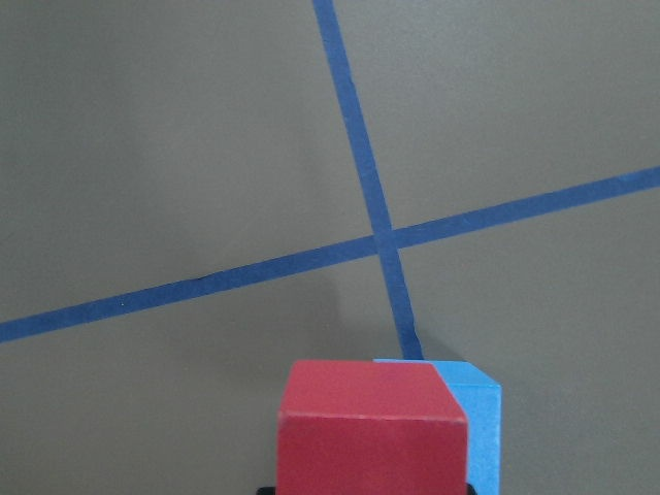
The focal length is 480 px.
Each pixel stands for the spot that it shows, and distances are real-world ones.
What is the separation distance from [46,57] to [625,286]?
32.0cm

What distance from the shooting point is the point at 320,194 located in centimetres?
24.5

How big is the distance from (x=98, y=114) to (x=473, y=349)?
0.745ft

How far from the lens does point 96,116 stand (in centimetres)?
24.9

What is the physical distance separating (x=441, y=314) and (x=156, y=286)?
146 millimetres

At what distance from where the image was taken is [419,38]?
24.6 cm

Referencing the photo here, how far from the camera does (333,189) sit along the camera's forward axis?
0.245 metres

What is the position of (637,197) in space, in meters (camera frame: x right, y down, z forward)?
(0.155, -0.026, 0.241)

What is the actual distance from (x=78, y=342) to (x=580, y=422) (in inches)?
10.08

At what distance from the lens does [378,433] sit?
0.418ft

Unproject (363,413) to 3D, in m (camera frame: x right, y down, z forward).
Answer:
(0.009, 0.044, 0.130)

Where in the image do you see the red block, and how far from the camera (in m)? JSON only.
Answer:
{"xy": [371, 430], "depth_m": 0.127}

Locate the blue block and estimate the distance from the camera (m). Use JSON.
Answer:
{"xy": [480, 424], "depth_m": 0.189}

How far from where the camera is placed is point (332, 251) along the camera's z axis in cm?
24.4

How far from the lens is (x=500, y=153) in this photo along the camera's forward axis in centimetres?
24.3

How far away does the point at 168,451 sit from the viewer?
0.795ft
